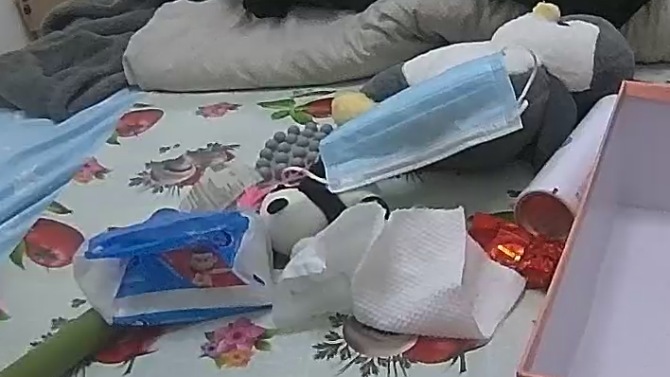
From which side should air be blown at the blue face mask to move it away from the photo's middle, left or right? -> left
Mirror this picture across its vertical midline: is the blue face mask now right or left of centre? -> left
